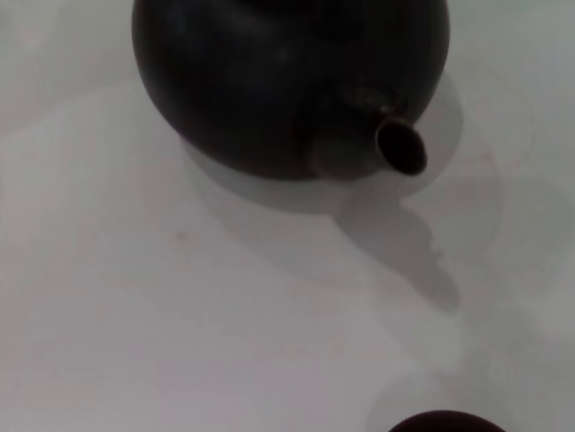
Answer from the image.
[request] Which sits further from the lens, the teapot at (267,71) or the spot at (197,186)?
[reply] The spot at (197,186)
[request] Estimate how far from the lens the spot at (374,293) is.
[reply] About 24.7 centimeters
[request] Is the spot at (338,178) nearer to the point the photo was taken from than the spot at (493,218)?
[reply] Yes
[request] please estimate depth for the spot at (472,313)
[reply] About 24.3 centimeters
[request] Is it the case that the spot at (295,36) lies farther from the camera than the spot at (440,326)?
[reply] No
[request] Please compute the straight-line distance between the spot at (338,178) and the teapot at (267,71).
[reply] About 4.8 centimeters
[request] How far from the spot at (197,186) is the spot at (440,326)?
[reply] About 12.4 centimeters
